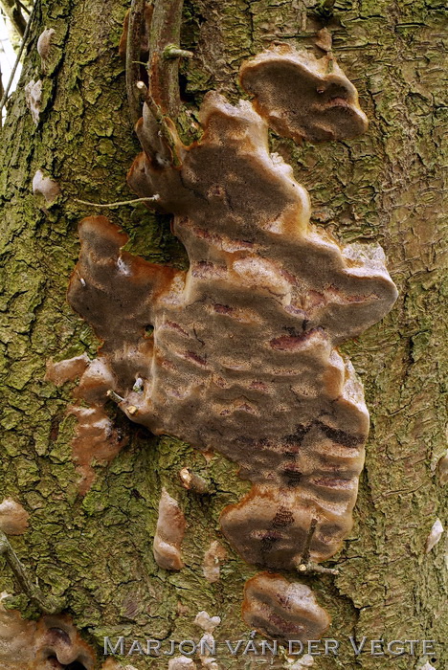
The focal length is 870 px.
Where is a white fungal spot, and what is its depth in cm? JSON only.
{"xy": [33, 99], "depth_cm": 43.7}
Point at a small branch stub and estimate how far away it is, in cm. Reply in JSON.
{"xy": [316, 569], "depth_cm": 41.2}
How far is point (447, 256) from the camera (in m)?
0.420
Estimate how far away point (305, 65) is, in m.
0.378
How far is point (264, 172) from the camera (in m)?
0.377
